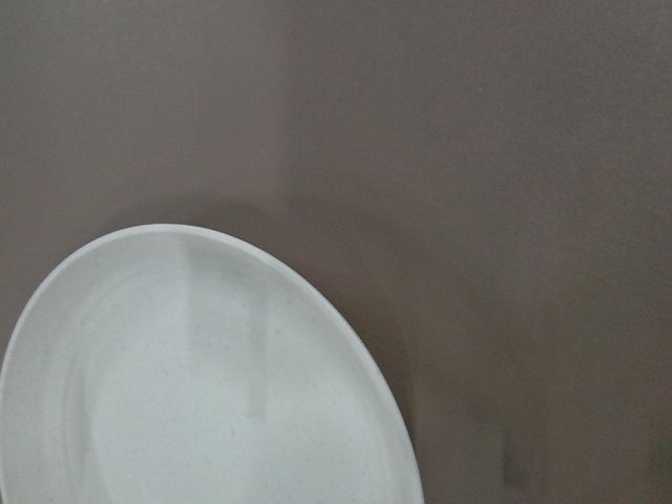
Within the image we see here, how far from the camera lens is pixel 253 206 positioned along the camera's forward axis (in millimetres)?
195

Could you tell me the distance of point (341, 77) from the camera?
178 mm

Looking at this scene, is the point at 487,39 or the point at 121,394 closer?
the point at 487,39

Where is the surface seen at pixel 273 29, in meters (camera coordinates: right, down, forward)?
(-0.025, -0.085, 0.188)

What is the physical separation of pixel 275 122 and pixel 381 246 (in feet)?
0.211

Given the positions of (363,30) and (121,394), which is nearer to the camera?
(363,30)

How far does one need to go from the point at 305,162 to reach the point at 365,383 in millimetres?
85

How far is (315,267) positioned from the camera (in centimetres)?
18.6

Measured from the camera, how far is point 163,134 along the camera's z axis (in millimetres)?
210

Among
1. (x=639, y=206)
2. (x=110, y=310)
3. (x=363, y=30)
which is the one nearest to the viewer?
(x=639, y=206)

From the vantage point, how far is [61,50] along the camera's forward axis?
230 mm

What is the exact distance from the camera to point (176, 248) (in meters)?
0.185

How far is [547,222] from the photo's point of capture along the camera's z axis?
0.510 feet

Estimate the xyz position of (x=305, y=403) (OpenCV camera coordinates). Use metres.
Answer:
(-0.012, 0.059, 0.187)

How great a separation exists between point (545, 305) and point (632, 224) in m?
0.035

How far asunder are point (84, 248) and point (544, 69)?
18.3 centimetres

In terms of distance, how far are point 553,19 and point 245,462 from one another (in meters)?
0.197

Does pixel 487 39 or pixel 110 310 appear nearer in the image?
pixel 487 39

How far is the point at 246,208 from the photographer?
0.644 feet

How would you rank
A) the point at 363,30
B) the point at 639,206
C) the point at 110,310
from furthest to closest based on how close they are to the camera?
the point at 110,310
the point at 363,30
the point at 639,206

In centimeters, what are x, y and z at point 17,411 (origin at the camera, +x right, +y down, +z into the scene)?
(-15.0, 7.6, 22.7)

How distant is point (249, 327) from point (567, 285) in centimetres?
11.7

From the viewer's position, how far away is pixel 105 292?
0.212 m
